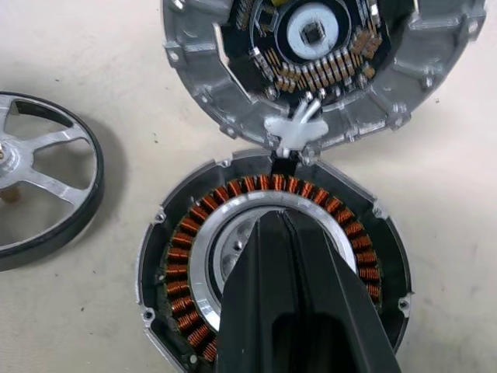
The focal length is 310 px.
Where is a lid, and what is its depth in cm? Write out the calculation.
Pixel: (307, 77)
Edge pixels: (182, 80), (443, 80)
Size in pixels = 443 - 182 = 261 px
Actual size ≈ 9.0 cm
Distance from the camera = focal length · actual size / size in pixels = 310 · 9.0 / 261 = 10.7 cm
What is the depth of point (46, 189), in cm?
12.5
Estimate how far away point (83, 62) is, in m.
0.198
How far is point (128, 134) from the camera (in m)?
0.168
